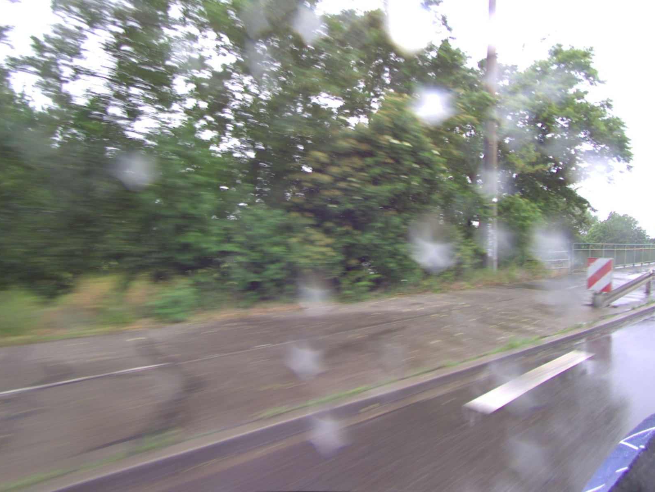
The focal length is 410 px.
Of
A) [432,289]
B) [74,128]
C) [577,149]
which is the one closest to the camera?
[74,128]

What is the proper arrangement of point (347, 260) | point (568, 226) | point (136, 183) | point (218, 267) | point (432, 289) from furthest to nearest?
point (568, 226)
point (432, 289)
point (347, 260)
point (218, 267)
point (136, 183)

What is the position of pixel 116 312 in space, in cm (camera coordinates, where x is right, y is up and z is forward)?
(-325, -98, 613)

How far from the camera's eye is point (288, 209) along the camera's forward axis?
30.8 ft

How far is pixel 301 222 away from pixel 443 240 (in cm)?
522

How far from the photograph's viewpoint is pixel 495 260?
14200 millimetres

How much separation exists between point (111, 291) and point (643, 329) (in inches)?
364

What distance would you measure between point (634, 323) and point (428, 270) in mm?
5647

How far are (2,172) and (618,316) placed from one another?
12.9 metres

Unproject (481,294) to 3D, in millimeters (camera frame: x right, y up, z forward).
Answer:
(4022, -1213, 10865)

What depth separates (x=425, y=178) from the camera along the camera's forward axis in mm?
10386

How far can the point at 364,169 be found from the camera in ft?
29.9

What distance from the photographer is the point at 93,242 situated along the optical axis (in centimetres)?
702

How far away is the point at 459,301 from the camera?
960 cm

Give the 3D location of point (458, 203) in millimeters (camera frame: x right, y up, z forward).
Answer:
(4452, 1391, 14129)

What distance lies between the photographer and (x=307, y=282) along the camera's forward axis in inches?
347

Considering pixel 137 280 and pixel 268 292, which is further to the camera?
pixel 268 292

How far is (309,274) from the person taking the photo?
28.6 ft

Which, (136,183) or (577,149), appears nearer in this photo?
(136,183)

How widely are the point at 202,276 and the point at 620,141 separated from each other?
15757 millimetres

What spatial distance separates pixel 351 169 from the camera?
8886 mm

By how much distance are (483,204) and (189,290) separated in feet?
33.3

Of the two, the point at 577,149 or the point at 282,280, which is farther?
the point at 577,149
